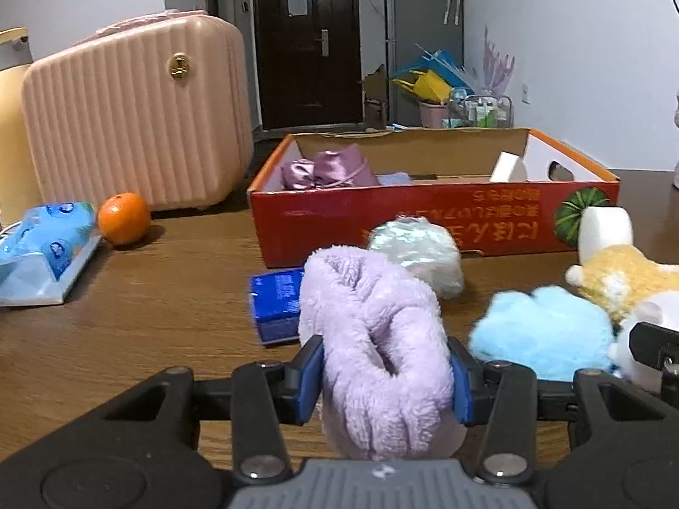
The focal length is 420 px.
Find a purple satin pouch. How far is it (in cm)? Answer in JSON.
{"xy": [327, 169], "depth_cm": 37.6}
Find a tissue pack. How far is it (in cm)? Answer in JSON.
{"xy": [36, 250], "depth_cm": 27.5}
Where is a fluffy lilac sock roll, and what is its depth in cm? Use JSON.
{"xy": [373, 345], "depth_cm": 14.2}
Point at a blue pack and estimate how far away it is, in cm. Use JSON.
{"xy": [276, 306], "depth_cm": 25.9}
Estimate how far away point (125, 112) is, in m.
0.397
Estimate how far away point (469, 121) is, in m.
1.939
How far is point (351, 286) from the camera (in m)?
0.164
